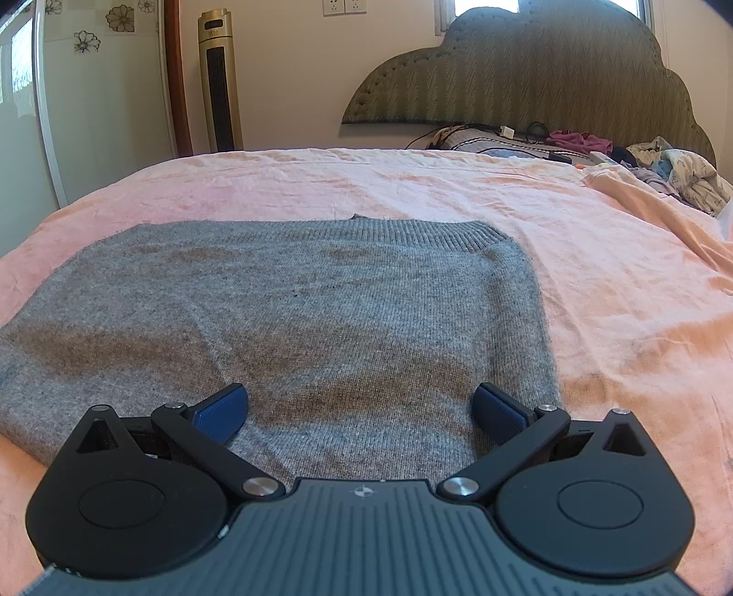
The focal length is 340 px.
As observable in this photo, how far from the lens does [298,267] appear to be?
0.680ft

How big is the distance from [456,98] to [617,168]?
0.81 meters

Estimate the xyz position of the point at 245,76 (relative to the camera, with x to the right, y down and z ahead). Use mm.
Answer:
(-478, -944, 1104)

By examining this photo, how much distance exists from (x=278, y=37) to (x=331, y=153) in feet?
3.04

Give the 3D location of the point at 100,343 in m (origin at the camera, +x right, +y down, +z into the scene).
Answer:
(-0.152, 0.021, 0.155)

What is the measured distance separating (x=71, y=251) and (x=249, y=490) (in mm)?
438

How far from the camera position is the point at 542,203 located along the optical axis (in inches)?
13.91

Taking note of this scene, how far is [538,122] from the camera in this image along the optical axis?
3.615 feet

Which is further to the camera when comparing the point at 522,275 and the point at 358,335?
the point at 522,275

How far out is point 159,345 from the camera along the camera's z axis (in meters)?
0.16

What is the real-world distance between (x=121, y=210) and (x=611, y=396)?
593mm

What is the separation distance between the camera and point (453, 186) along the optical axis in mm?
399

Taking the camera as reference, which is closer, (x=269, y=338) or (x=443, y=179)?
(x=269, y=338)

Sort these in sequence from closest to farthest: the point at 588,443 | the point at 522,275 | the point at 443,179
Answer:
1. the point at 588,443
2. the point at 522,275
3. the point at 443,179

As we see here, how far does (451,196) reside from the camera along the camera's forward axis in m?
0.37

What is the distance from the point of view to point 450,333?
0.16 metres

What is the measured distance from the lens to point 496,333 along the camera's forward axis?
168 millimetres

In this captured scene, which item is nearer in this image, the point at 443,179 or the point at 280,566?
the point at 280,566

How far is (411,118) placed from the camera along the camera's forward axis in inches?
45.99

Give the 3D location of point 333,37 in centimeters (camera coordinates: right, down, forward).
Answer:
(-11.1, -103.8, 100.9)

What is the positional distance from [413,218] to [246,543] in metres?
0.30

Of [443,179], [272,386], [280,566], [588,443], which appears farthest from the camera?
[443,179]

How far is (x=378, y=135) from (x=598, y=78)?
1.02m
